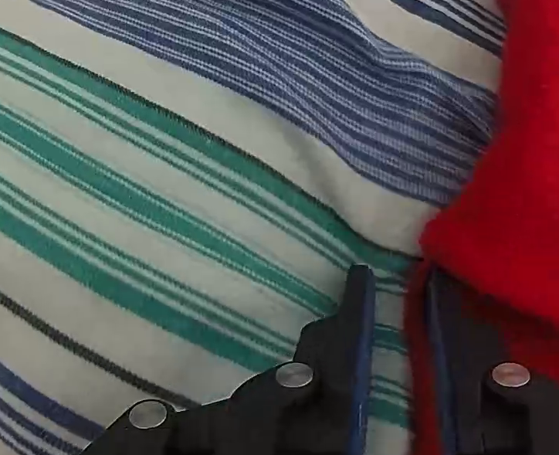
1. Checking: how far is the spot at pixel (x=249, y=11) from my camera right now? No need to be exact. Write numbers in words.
Thirteen centimetres
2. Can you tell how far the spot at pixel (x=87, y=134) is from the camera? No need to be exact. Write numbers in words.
Eleven centimetres
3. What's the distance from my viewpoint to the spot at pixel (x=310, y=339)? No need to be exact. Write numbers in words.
Nine centimetres
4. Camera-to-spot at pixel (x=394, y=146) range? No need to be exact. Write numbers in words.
Twelve centimetres
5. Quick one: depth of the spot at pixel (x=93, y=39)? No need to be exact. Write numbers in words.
Twelve centimetres
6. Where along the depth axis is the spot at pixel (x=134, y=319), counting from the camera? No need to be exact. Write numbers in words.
Ten centimetres
